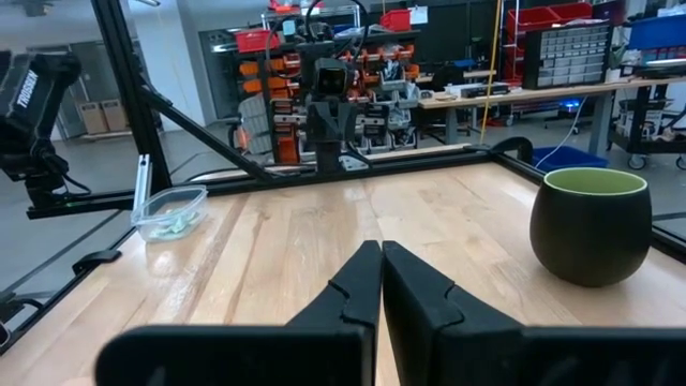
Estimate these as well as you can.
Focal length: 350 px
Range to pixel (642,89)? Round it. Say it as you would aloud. two hundred forty-nine centimetres
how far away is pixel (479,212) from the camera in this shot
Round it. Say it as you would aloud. fifty-four centimetres
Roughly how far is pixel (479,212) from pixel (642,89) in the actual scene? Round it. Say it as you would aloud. two hundred eighty-seven centimetres
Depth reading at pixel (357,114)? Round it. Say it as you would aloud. fifty-four centimetres
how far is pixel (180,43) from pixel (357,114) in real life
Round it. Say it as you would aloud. four hundred eighty-five centimetres
